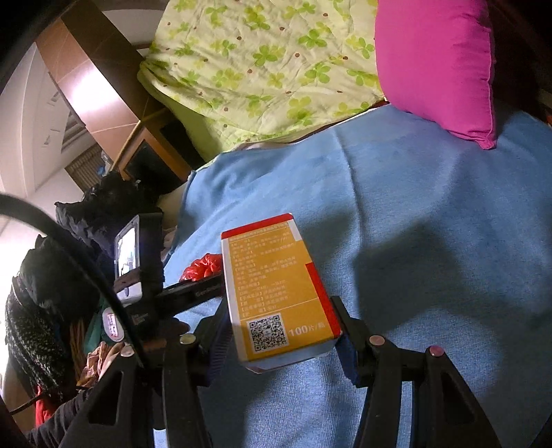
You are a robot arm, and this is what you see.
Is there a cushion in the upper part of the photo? Yes, there is a cushion in the upper part of the photo.
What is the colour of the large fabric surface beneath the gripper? Blue.
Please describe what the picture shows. The picture shows a black gripper at a box with a printed square code, above a blue fabric surface with a bright pink cushion and a patterned yellow-green fabric behind it.
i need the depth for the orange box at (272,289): 10.2 cm.
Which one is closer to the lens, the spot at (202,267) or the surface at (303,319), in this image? The surface at (303,319).
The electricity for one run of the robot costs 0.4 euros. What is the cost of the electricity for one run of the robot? 0.4 euros.
